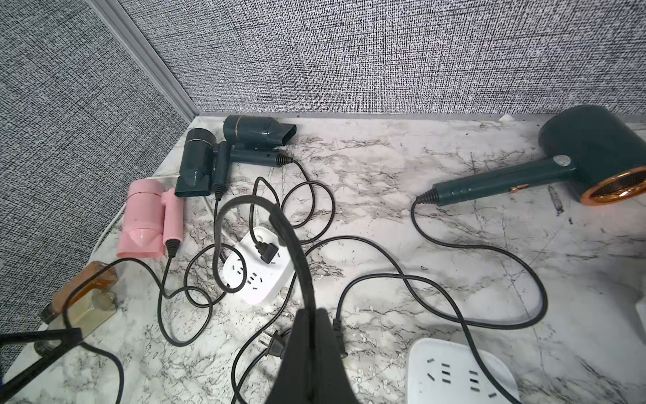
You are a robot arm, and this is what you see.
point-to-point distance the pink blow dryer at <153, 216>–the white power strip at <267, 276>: 28.3 centimeters.
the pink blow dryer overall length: 15.3 centimeters.
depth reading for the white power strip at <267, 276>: 34.2 centimeters.
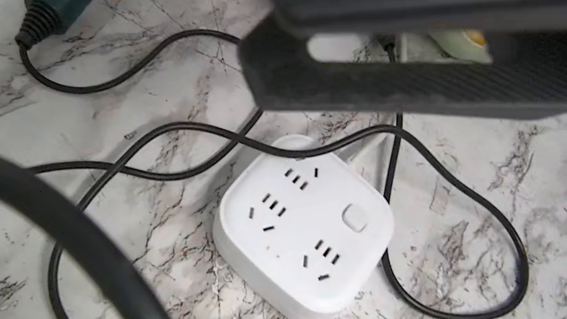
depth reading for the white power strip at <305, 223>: 27.8 centimeters.
